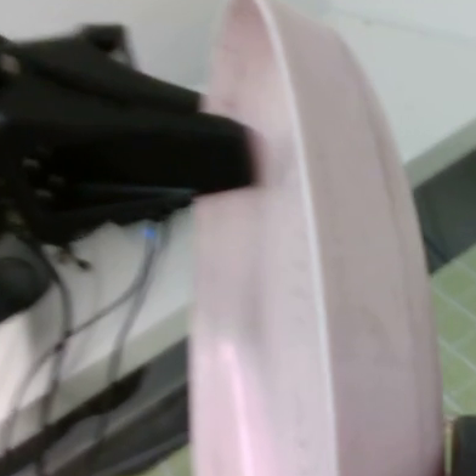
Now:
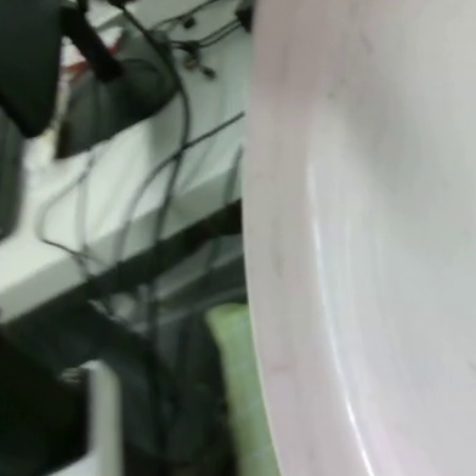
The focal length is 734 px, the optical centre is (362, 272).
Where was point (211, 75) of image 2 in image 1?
[86, 267]
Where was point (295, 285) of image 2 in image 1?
[220, 437]
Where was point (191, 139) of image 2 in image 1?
[73, 326]
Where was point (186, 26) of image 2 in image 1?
hidden
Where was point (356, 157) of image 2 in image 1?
[257, 345]
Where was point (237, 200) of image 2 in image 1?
[122, 379]
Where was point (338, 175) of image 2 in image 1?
[245, 358]
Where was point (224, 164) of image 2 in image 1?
[107, 346]
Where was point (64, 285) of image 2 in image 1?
out of view
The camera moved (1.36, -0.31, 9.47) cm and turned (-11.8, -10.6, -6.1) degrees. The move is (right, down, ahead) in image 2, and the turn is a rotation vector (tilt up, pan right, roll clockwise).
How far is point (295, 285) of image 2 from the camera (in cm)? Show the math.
In image 1: (220, 437)
Lens distortion: small
With the camera's turn undone = (220, 437) rotated by (11.8, 10.6, 6.1) degrees = (351, 273)
Parallax in x = 351 − 295 = 56 px
Pixels from centre = 351 − 362 = -11 px
Depth = (focal length × move right − pixels from centre × move ahead) / parallax = (734 × 1.36 − (-11) × 9.47) / 56 = (998.24 − (-104.17)) / 56 = 1102.41 / 56 = 19.7 cm
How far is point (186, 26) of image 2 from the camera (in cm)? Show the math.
In image 1: hidden, so can't triangulate
Estimated depth ≈ 87.5 cm
